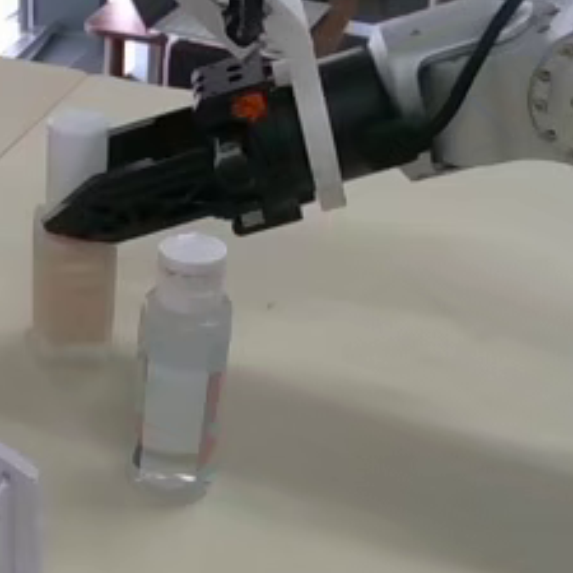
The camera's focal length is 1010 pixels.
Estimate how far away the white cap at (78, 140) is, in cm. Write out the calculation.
Real size ≈ 2.8 cm
Edge pixels: (78, 110), (78, 184)
Size in the image = 184 - 110 = 74 px
Depth = focal length · real size / size in the image = 1010 · 2.8 / 74 = 38.2 cm
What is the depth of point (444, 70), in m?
0.361
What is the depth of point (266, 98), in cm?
36.9
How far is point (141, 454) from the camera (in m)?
0.371
